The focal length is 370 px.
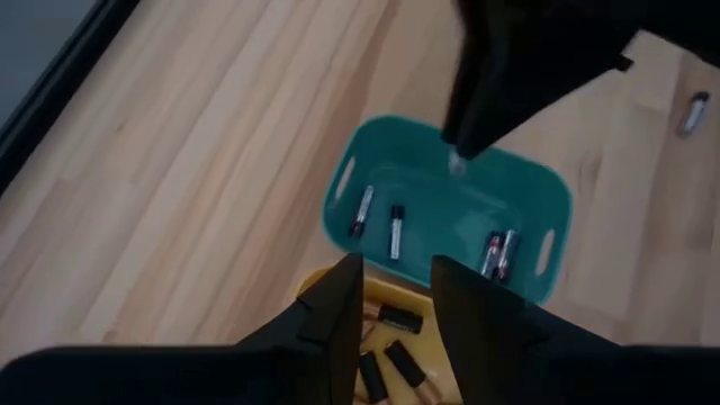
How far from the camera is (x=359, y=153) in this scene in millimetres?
274

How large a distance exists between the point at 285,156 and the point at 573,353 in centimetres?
29.5

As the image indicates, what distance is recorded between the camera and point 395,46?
348mm

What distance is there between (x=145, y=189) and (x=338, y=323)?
1.029 ft

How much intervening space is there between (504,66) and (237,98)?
26.1cm

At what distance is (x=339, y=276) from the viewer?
87 millimetres

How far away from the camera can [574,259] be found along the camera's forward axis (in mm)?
281

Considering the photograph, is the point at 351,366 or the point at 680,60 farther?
the point at 680,60

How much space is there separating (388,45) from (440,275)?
308 mm

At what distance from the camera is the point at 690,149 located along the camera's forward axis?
0.995ft

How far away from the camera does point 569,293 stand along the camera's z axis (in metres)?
0.274

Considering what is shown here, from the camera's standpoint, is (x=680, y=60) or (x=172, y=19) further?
(x=172, y=19)

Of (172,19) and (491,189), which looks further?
(172,19)

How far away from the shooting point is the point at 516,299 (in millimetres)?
75

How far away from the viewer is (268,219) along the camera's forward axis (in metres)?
0.302

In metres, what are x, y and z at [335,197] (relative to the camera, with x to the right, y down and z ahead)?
(-0.019, -0.006, 0.260)

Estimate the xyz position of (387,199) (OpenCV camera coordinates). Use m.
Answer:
(0.020, -0.005, 0.300)

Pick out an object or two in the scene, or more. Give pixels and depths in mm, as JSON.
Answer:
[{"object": "yellow tray", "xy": [387, 336], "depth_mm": 267}]
